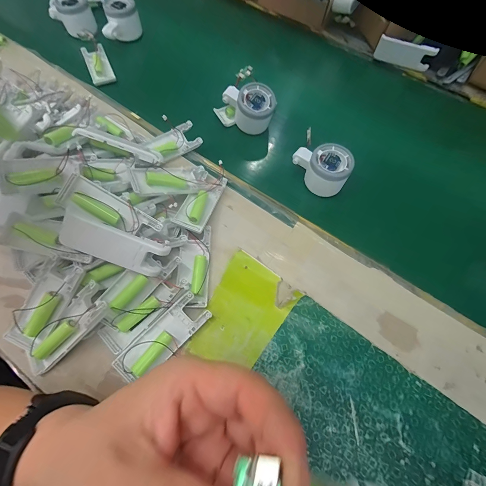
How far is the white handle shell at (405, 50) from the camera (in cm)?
53.0
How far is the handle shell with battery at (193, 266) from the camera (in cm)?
33.6
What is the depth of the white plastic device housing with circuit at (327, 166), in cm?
39.9
